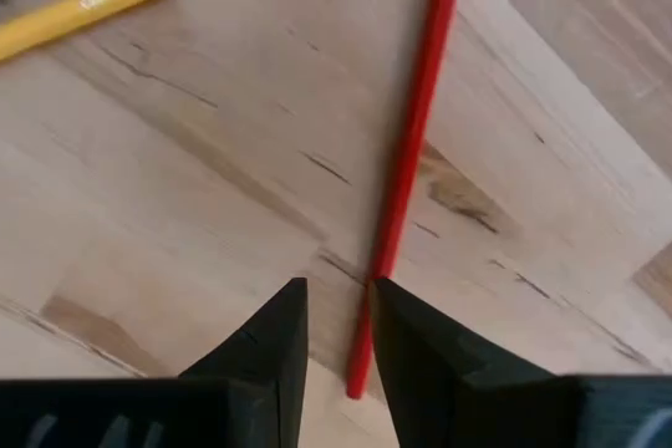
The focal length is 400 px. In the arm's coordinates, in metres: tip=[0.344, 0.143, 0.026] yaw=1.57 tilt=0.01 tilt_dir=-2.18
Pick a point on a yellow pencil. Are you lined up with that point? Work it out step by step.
Yellow pencil: at (46, 24)
Spot straight below the gripper: (335, 245)
Offset right in the picture ≈ -0.081 m
Offset up in the picture ≈ 0.069 m
Picture right, in the arm's axes = (cos(yaw), sin(yaw)) = (cos(1.57), sin(1.57)) = (0.001, 1.000)
Picture up, in the arm's axes = (-sin(yaw), cos(yaw)) = (-1.000, 0.001)
Move = offset right * picture right + offset up * picture up = -0.081 * (0.001, 1.000) + 0.069 * (-1.000, 0.001) = (-0.069, -0.081) m
Goal = tip + move = (0.344, 0.143) + (-0.069, -0.081) = (0.275, 0.062) m
Length of the move = sqrt((-0.069)^2 + (-0.081)^2) = 0.106 m
Lined up (within 0.02 m)? 0.106 >= 0.02, so no
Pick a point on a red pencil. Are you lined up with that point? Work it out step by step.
Red pencil: at (381, 261)
Spot straight below the gripper: (335, 245)
Offset right in the picture ≈ 0.017 m
Offset up in the picture ≈ -0.006 m
Picture right, in the arm's axes = (cos(yaw), sin(yaw)) = (cos(1.57), sin(1.57)) = (0.001, 1.000)
Picture up, in the arm's axes = (-sin(yaw), cos(yaw)) = (-1.000, 0.001)
Move = offset right * picture right + offset up * picture up = 0.017 * (0.001, 1.000) + (-0.006) * (-1.000, 0.001) = (0.006, 0.017) m
Goal = tip + move = (0.344, 0.143) + (0.006, 0.017) = (0.350, 0.160) m
Length of the move = sqrt(0.006^2 + 0.017^2) = 0.018 m
Lined up (within 0.02 m)? 0.018 < 0.02, so yes
